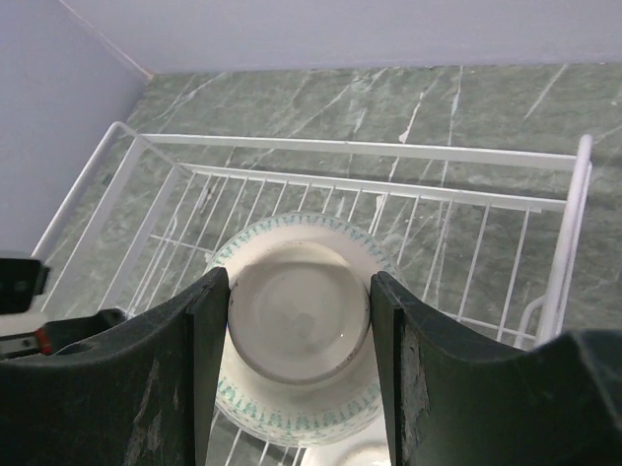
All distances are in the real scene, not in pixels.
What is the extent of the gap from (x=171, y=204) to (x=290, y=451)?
340 millimetres

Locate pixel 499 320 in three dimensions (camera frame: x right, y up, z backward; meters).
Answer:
(0.140, -0.065, -0.285)

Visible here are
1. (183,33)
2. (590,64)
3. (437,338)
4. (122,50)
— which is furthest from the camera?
(122,50)

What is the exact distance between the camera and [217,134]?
20.86 inches

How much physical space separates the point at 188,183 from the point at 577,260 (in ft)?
1.439

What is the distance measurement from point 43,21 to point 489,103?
0.633 m

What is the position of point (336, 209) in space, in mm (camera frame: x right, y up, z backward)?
(26, 24, -391)

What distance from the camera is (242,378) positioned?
0.146m

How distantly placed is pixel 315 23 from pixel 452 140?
0.201 m

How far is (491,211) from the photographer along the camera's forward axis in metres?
0.320

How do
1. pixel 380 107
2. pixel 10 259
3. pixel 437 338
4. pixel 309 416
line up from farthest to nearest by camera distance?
pixel 380 107 > pixel 10 259 > pixel 309 416 > pixel 437 338

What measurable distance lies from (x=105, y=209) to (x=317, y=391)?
0.341m

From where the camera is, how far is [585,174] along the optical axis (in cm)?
16.6

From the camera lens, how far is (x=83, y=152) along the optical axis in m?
0.652

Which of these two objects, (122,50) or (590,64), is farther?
(122,50)

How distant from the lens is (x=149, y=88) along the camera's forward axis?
2.200ft

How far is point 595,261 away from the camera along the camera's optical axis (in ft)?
0.888

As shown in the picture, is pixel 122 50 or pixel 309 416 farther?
pixel 122 50

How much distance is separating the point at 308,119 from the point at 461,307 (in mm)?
279

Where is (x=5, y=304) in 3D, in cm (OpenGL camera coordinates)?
(-21.6, -5.1, -27.5)

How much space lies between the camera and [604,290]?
262 mm

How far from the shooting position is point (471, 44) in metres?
0.365

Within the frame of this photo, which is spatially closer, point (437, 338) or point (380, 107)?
point (437, 338)
